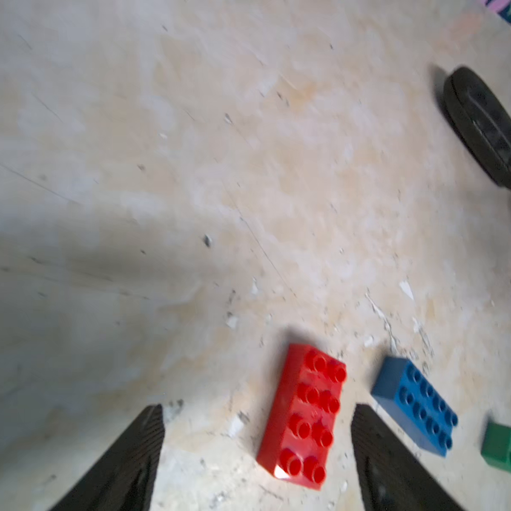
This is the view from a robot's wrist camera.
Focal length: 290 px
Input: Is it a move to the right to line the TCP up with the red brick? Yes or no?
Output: Yes
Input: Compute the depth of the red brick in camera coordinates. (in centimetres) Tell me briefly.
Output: 15.5 cm from the camera.
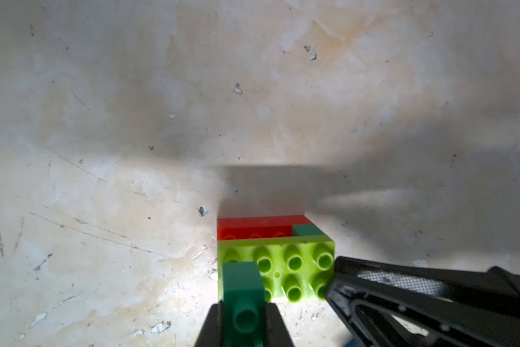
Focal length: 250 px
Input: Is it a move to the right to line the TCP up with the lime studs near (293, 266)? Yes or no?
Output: Yes
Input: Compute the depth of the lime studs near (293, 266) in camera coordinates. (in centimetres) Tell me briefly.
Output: 13.3 cm from the camera.
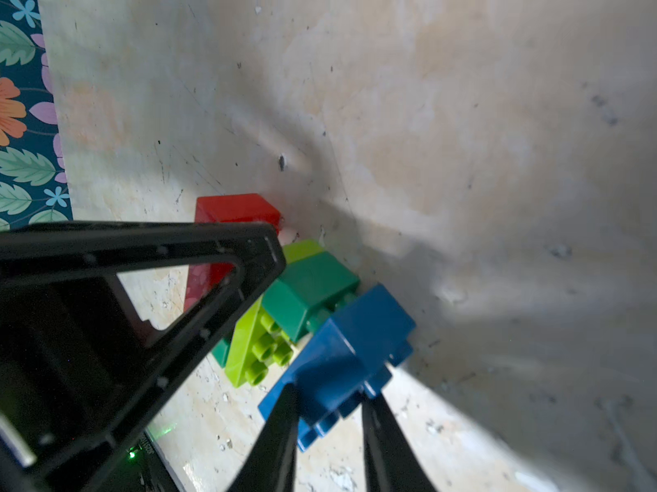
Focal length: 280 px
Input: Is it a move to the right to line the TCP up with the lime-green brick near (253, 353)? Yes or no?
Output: No
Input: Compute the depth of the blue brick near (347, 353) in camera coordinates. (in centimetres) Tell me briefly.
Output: 7.9 cm from the camera.
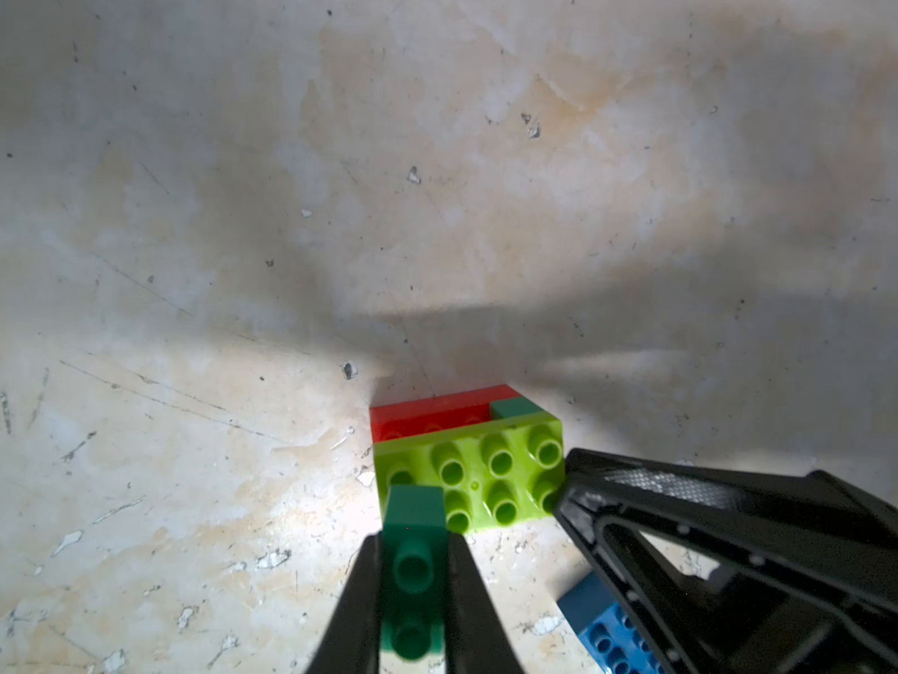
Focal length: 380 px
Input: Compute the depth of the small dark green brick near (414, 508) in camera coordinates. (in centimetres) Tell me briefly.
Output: 9.0 cm from the camera.
